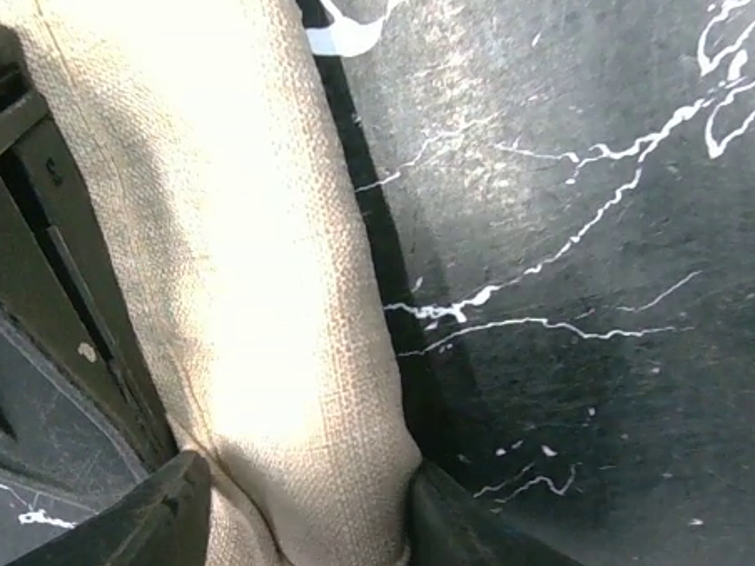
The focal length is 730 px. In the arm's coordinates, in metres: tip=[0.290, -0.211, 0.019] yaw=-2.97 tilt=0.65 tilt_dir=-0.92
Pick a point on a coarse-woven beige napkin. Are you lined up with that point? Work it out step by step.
Coarse-woven beige napkin: pixel (231, 224)
Where the gripper would land if it went straight down: (304, 466)
Offset right in the image ≈ -0.013 m
Offset up in the image ≈ 0.049 m
Image right, in the arm's axes = (cos(yaw), sin(yaw)) = (cos(-2.97), sin(-2.97)) = (-0.985, -0.171)
Image up, in the arm's axes = (-sin(yaw), cos(yaw)) = (0.171, -0.985)
Move = offset right × image right + offset up × image up = -0.013 × (-0.985, -0.171) + 0.049 × (0.171, -0.985) = (0.021, -0.046) m
Goal = tip + move = (0.290, -0.211) + (0.021, -0.046) = (0.311, -0.257) m
Length of the move = √(0.021² + (-0.046)²) = 0.051 m
Lined up (within 0.02 m)? 0.051 ≥ 0.02, so no
